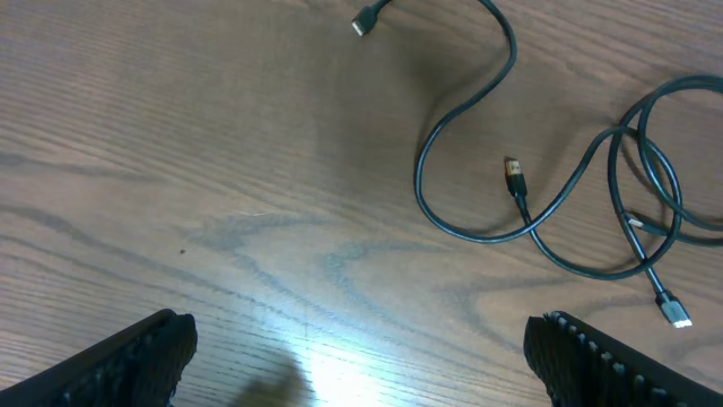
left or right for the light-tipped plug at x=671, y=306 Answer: Right
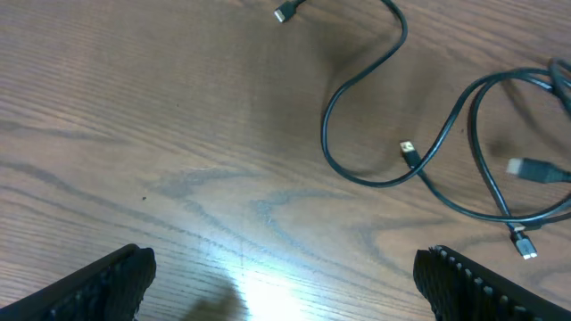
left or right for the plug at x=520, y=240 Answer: Right
